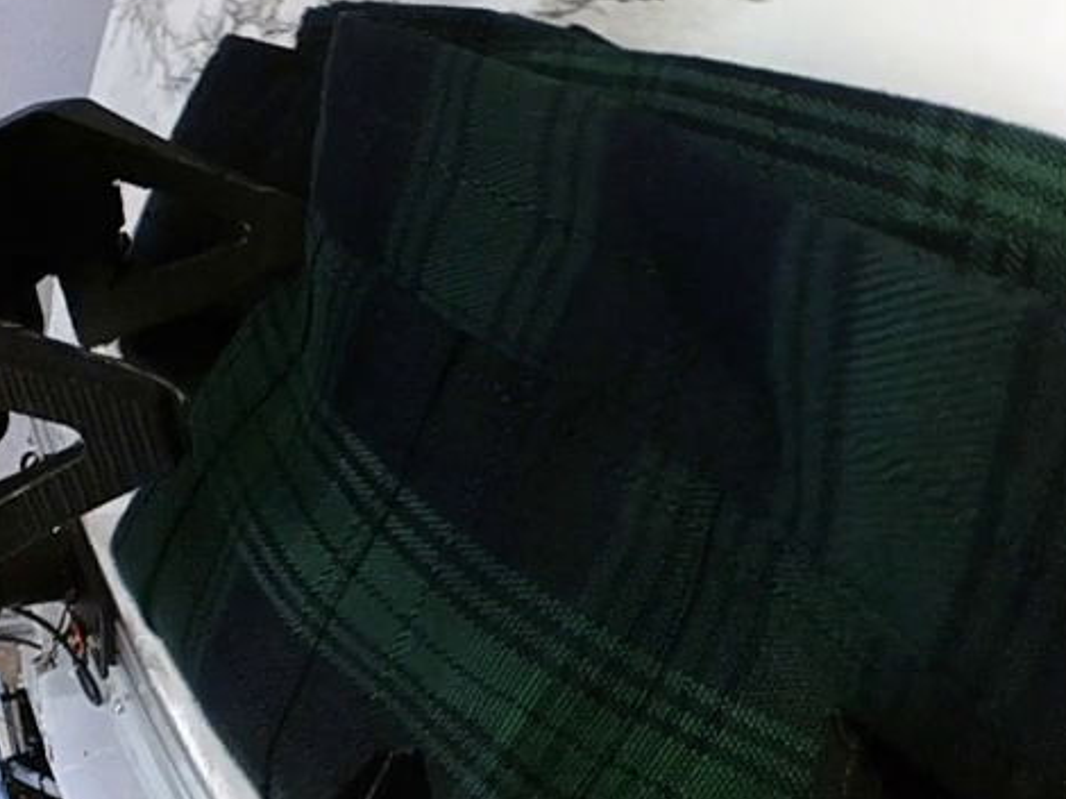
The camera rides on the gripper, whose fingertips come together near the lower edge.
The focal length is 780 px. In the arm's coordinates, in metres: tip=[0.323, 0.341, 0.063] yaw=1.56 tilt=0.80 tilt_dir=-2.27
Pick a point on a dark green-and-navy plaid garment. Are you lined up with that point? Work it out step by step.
Dark green-and-navy plaid garment: at (690, 409)
Going straight down, the gripper lands at: (687, 749)
Offset right in the picture ≈ -0.002 m
Offset up in the picture ≈ 0.050 m
Picture right, in the arm's axes = (cos(yaw), sin(yaw)) = (cos(1.56), sin(1.56)) = (0.011, 1.000)
Picture up, in the arm's axes = (-sin(yaw), cos(yaw)) = (-1.000, 0.011)
Move = offset right × picture right + offset up × picture up = -0.002 × (0.011, 1.000) + 0.050 × (-1.000, 0.011) = (-0.050, -0.001) m
New position = tip + move = (0.323, 0.341) + (-0.050, -0.001) = (0.273, 0.340) m
Distance to move = √((-0.050)² + (-0.001)²) = 0.050 m
Lined up (within 0.02 m)? 0.050 ≥ 0.02, so no
